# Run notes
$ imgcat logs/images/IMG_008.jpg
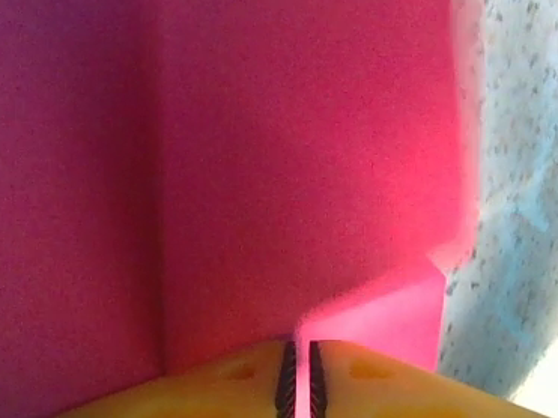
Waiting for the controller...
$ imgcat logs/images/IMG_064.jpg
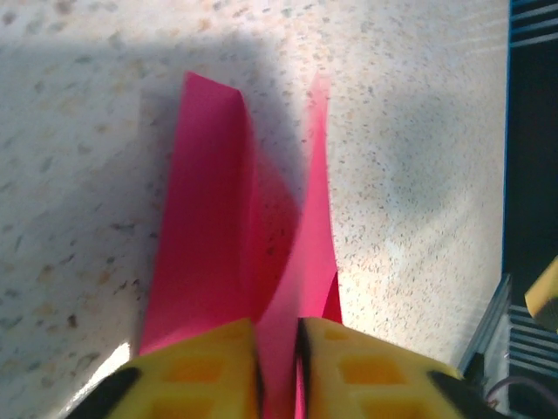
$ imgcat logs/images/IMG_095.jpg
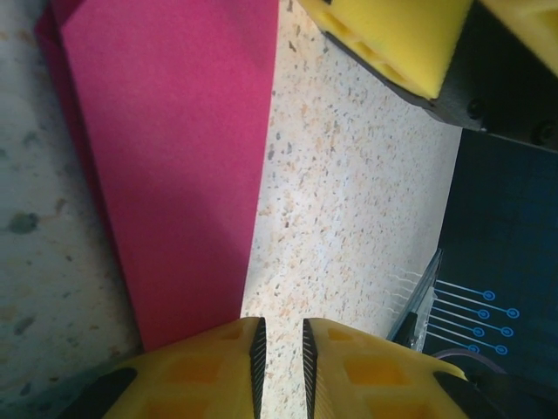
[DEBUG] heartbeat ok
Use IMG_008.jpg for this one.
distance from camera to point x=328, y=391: 74 mm
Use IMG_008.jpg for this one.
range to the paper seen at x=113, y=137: 64 mm
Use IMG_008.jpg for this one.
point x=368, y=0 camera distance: 78 mm
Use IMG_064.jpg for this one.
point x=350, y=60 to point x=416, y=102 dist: 88 mm
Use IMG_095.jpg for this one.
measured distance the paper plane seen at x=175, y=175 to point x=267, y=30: 41 mm
